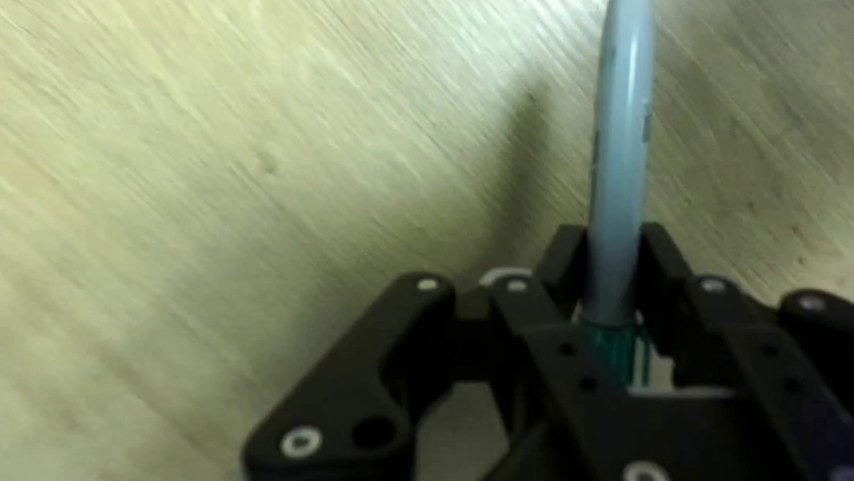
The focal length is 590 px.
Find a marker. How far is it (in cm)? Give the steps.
Location: (623, 118)
Opposite edges: (591, 185), (643, 188)
Size in pixels = sqrt((643 - 591)^2 + (188 - 185)^2) = 52 px
Physical size ≈ 1.3 cm
Distance from the camera = focal length * physical size / size in pixels = 590 * 1.3 / 52 = 14.8 cm
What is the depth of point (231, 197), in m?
0.25
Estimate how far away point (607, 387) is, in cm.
8.9
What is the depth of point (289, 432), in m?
0.09
